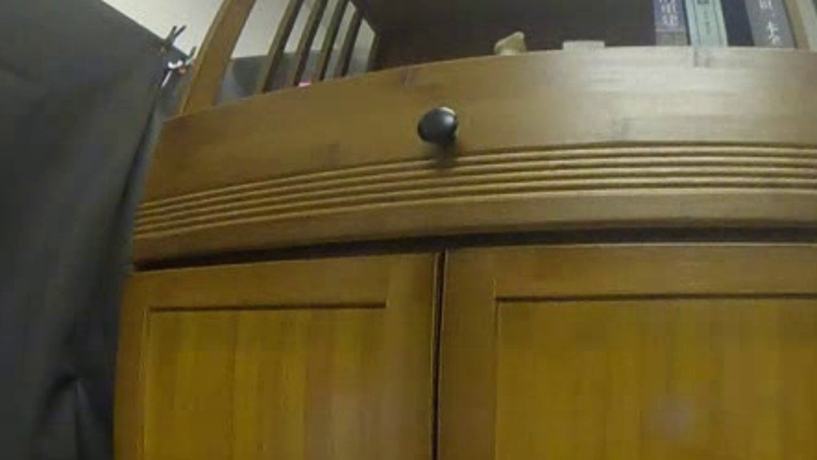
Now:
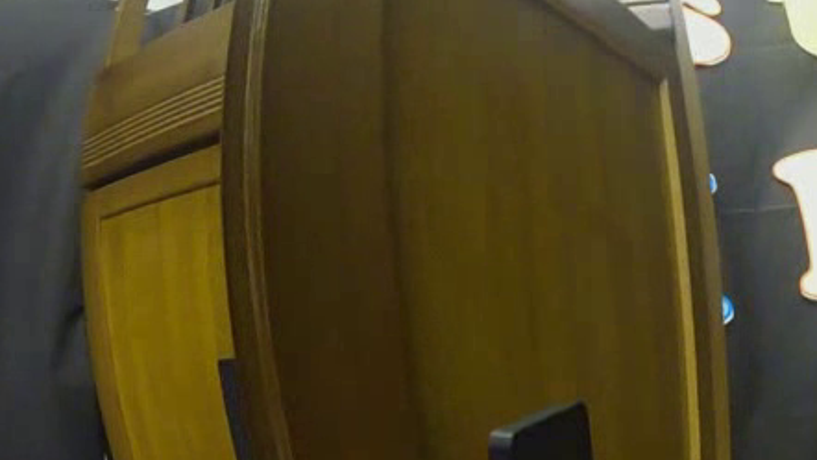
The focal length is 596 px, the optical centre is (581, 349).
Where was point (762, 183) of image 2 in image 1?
hidden
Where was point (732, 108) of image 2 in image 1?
hidden
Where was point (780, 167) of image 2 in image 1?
out of view
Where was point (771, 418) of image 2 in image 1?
out of view
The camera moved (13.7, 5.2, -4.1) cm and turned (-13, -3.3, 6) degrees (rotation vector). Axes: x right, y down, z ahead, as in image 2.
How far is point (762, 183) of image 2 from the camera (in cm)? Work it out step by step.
Match in image 1: hidden, so can't triangulate
Depth by eye ~ 108.2 cm
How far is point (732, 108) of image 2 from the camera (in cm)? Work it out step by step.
Match in image 1: hidden, so can't triangulate
Depth by eye ~ 109.0 cm
